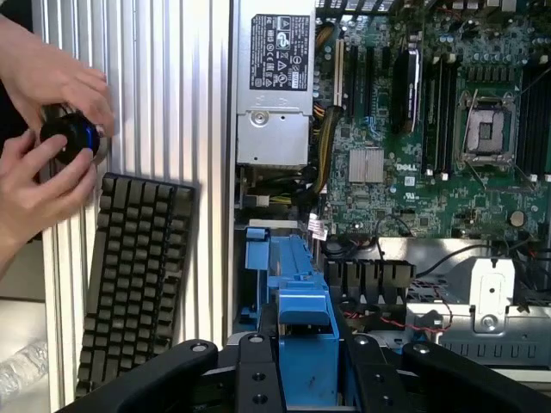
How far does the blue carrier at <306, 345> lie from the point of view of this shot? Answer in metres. 0.115 metres
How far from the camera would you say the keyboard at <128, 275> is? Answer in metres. 0.455 metres
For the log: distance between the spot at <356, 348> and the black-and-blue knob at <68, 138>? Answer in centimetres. 44.6 centimetres
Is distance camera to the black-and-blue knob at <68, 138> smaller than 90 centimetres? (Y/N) Y
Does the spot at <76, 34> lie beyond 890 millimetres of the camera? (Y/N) N
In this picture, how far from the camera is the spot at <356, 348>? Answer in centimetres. 10.7 centimetres
